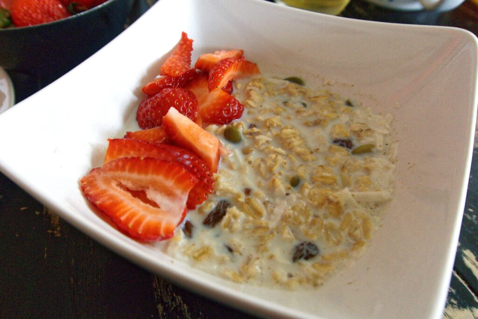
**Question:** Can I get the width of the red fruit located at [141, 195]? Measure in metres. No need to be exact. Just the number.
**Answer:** 0.03

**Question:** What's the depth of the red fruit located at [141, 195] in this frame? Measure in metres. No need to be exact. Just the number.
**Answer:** 0.17

